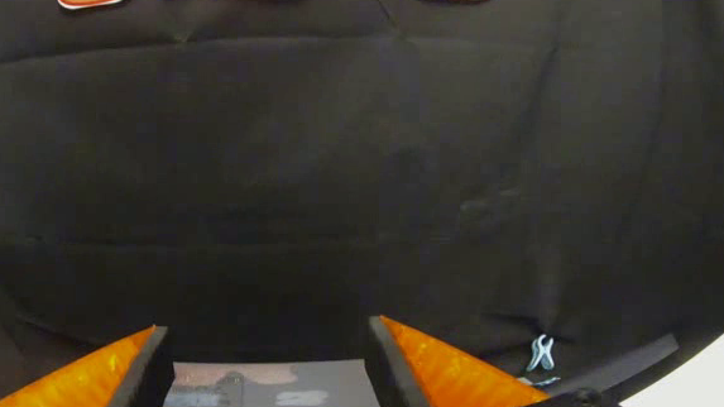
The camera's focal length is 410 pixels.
<question>Camera-to-point (444, 370) range?</question>
<answer>11.7 cm.</answer>
<question>How far away does point (65, 119) sit from the point where this was shot?</question>
<answer>49.6 cm.</answer>
<question>From where this photo was taken, how far away is point (268, 132)?</question>
<answer>59.3 cm.</answer>
<question>What is the distance between the camera and point (504, 271)?</question>
<answer>89.3 cm.</answer>
<question>Estimate the real-world distance between point (268, 132) and point (65, 119).</question>
<answer>33.2 cm.</answer>
<question>Taking depth into account, what's the distance between point (579, 228) and point (602, 149)?</question>
<answer>22.4 cm.</answer>
<question>Estimate the camera's range to point (446, 393).</question>
<answer>10.3 cm.</answer>
<question>How far apart, point to point, are point (504, 271) and point (444, 370)?</question>
<answer>84.4 cm.</answer>
